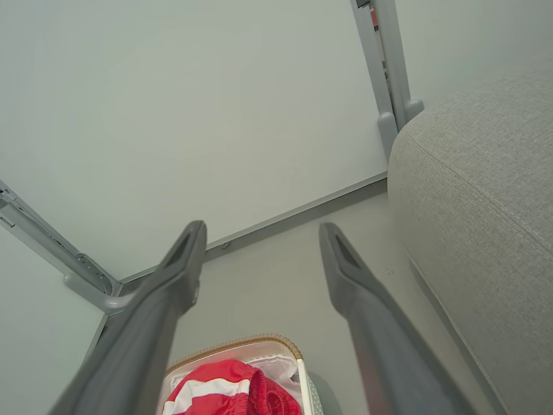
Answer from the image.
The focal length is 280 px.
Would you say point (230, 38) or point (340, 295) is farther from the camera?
point (230, 38)

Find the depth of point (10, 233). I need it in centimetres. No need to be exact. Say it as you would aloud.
sixty-eight centimetres

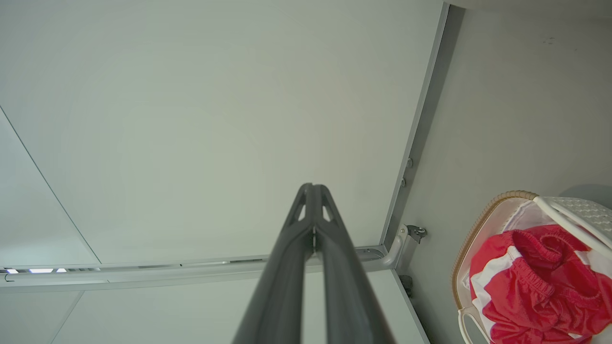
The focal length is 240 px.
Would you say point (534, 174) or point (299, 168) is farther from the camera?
point (299, 168)

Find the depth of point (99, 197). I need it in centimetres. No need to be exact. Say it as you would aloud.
seventy-eight centimetres

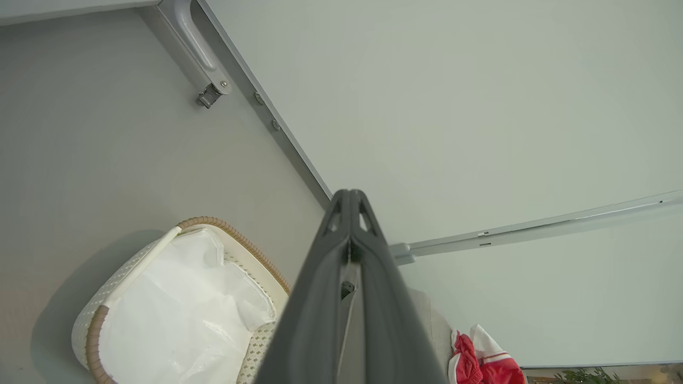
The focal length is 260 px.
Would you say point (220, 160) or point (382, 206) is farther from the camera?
point (382, 206)

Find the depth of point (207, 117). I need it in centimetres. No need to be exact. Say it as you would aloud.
sixty-five centimetres

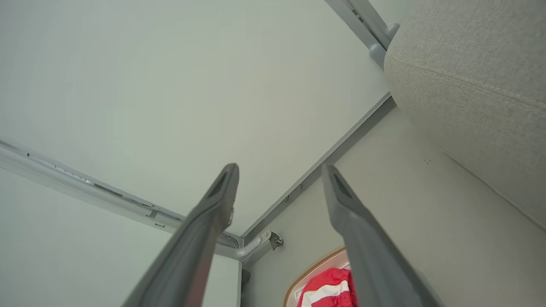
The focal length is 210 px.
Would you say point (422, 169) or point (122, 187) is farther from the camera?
point (122, 187)

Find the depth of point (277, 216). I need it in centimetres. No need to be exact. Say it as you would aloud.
one hundred nine centimetres

